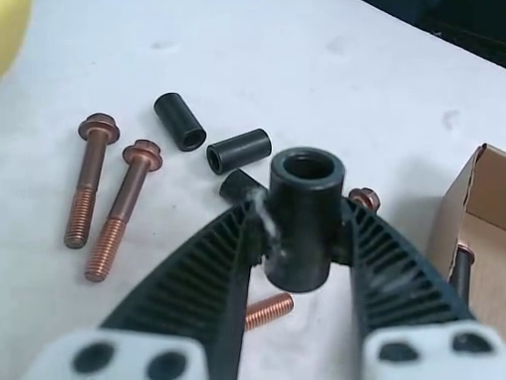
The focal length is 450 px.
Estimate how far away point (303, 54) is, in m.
0.361
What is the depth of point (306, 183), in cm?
11.2
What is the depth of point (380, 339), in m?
0.078
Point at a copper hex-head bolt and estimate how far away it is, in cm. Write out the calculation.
Location: (142, 155)
Edges: (84, 275), (151, 141)
Size in the image = √((151 − 84)² + (275 − 141)²) = 150 px
Real size ≈ 7.1 cm
Distance = focal length × real size / size in the image = 450 × 7.1 / 150 = 21.3 cm
